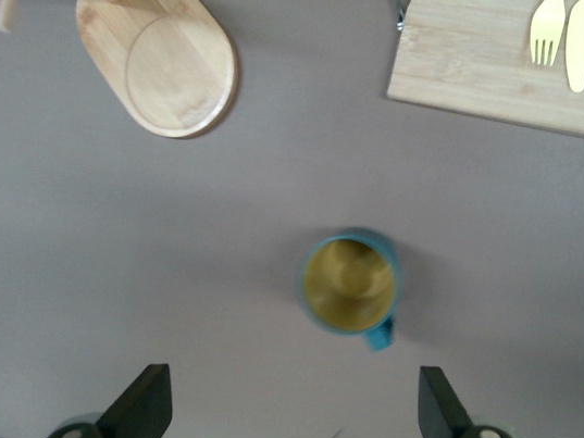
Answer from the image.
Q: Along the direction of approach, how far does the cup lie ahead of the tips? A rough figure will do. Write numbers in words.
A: twenty-seven centimetres
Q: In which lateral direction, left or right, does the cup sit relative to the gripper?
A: right
